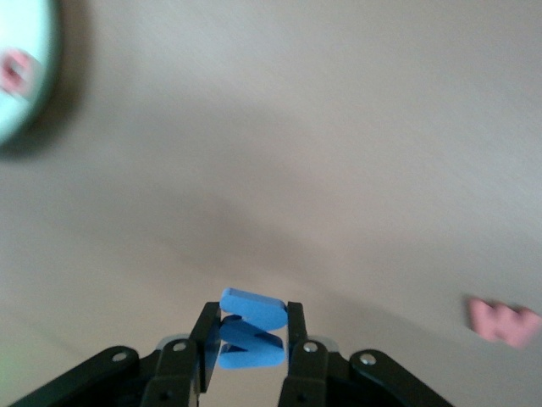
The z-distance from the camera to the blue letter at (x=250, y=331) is 14.9 cm.
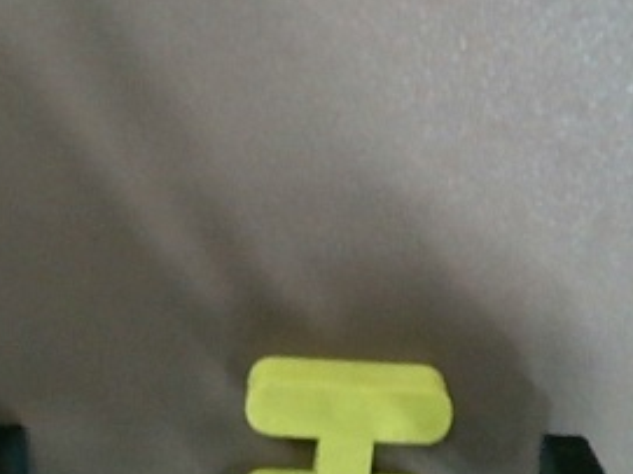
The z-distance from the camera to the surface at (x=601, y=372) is 14.8 cm.
